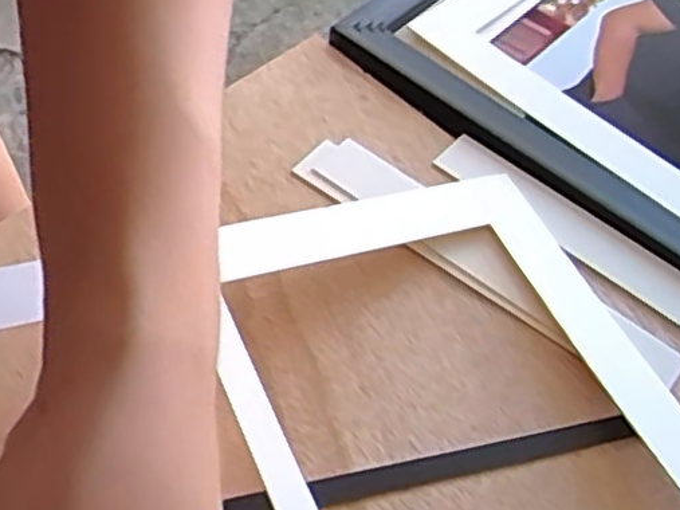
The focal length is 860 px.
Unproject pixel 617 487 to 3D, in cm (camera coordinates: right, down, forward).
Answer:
(10.1, 8.5, 31.0)

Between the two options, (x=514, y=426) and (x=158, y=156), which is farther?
(x=514, y=426)

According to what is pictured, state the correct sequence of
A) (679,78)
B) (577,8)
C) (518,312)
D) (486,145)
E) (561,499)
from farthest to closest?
(577,8) > (679,78) > (486,145) > (518,312) > (561,499)

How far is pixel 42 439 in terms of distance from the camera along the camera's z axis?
0.198 meters

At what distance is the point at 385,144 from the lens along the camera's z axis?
400mm

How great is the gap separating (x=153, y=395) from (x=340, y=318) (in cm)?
15.5

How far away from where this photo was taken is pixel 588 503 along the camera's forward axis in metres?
0.307

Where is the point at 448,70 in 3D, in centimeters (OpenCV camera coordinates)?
(5.4, -9.1, 42.3)

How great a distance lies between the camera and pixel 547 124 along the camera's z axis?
0.415 metres

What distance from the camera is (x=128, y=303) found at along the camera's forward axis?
0.653 feet

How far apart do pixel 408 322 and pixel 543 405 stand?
0.203 feet

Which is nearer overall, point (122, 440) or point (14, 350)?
point (122, 440)

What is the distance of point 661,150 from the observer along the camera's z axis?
1.350 ft

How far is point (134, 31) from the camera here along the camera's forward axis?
0.228 meters

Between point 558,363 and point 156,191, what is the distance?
18.9 centimetres

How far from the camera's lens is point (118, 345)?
19.5 cm

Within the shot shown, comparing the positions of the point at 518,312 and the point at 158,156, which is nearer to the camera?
the point at 158,156

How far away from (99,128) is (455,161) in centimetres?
20.3

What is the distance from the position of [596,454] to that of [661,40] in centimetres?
24.8

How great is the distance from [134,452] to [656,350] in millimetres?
231

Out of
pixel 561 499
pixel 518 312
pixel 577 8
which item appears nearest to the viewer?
pixel 561 499

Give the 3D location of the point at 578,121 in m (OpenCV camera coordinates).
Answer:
(0.117, -0.065, 0.416)

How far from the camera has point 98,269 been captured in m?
0.206
